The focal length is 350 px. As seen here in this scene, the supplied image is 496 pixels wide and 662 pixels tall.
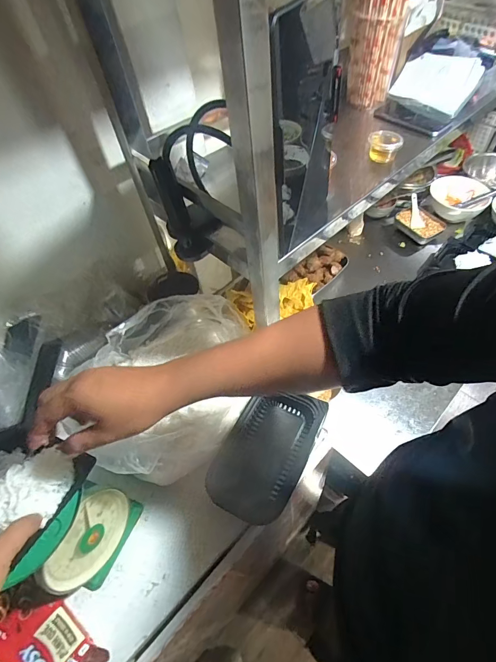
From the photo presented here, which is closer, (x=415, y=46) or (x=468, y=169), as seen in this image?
(x=415, y=46)

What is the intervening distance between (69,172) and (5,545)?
53.1 cm

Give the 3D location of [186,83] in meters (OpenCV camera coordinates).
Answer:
(-0.093, -0.401, 0.608)

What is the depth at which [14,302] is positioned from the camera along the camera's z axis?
66.4 centimetres

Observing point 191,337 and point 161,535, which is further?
point 191,337

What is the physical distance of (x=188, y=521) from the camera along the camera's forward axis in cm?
59.5

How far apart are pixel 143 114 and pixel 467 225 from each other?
3.160 ft

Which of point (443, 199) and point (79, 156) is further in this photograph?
point (443, 199)

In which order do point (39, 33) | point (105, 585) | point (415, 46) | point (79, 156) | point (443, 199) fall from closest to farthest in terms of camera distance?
point (39, 33) → point (105, 585) → point (79, 156) → point (415, 46) → point (443, 199)

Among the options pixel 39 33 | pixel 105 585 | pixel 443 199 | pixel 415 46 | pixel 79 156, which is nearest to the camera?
pixel 39 33

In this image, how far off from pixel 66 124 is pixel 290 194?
79.5cm

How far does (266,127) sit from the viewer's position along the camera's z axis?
0.352 meters

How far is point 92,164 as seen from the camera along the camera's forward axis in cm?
62.7

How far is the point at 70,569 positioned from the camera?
1.666 ft

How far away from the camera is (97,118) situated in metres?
0.585

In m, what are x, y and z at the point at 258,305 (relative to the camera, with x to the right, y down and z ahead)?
(0.023, -0.039, 0.577)

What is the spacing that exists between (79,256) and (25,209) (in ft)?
0.371

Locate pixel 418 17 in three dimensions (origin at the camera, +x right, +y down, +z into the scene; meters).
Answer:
(0.379, -0.684, 0.765)

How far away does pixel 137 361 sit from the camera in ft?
2.307

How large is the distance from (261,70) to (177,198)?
0.763 feet

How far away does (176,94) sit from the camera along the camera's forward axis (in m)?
0.600

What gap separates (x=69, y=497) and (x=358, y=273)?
858mm

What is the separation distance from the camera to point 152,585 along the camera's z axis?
0.538m
